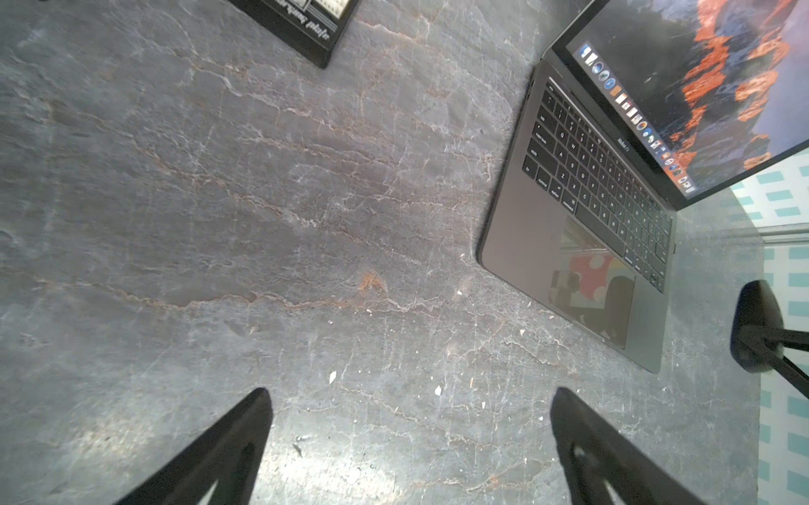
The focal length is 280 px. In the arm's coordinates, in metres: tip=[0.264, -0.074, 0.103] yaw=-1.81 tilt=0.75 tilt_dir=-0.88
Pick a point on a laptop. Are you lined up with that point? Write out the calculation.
Laptop: at (667, 104)
Spot straight below the gripper: (336, 348)
Gap right in the picture ≈ 0.328 m
Gap up in the picture ≈ 0.212 m
Picture right, in the arm's axes = (cos(yaw), sin(yaw)) = (cos(-1.81), sin(-1.81)) = (-0.237, -0.972)
Picture up, in the arm's axes = (-sin(yaw), cos(yaw)) = (0.972, -0.237)
Move = gap right * picture right + gap up * picture up = 0.328 * (-0.237, -0.972) + 0.212 * (0.972, -0.237) = (0.128, -0.369) m
Goal = tip + move = (0.264, -0.074) + (0.128, -0.369) = (0.392, -0.443) m
Length of the move = sqrt(0.128^2 + (-0.369)^2) = 0.391 m
Lined up (within 0.02 m)? 0.391 >= 0.02, so no
